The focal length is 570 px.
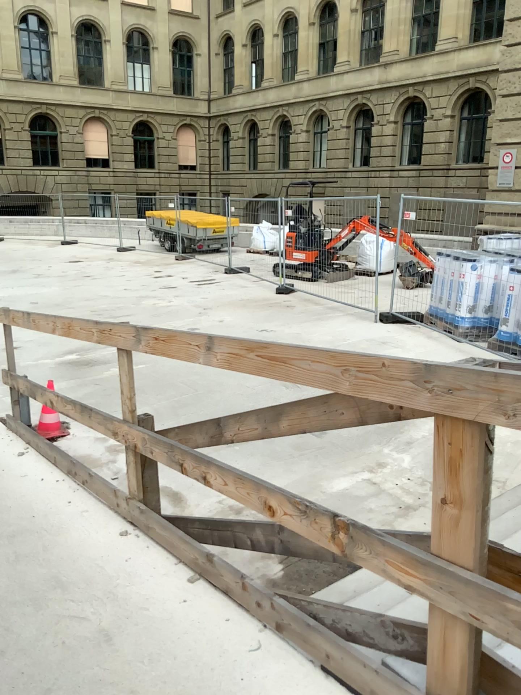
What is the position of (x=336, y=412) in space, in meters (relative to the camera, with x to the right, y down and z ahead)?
(0.25, 0.22, 1.90)

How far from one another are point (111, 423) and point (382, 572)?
1.79m

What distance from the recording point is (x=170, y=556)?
2.67 meters

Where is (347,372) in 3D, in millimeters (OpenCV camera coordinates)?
(240, 74, 1605)

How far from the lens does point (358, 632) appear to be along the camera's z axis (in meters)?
2.00

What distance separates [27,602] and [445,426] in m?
1.97

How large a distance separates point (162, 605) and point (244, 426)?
79 cm

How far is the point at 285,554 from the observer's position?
355 cm

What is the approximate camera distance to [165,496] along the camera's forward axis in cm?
421

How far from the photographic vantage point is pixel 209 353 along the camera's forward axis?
2.14 metres

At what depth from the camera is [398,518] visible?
3967 millimetres

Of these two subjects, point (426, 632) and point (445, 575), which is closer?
point (445, 575)

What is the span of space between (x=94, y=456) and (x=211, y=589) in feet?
8.62

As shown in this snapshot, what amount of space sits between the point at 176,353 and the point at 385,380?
42.5 inches

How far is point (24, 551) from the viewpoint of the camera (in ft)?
9.37

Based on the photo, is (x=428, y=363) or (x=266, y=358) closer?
(x=428, y=363)

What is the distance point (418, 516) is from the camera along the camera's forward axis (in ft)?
13.2

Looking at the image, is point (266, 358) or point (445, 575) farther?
point (266, 358)

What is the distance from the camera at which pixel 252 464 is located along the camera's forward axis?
477 cm

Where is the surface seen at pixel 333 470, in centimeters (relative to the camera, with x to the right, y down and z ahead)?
(58, 99, 459)

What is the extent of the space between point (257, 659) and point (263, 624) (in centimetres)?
18
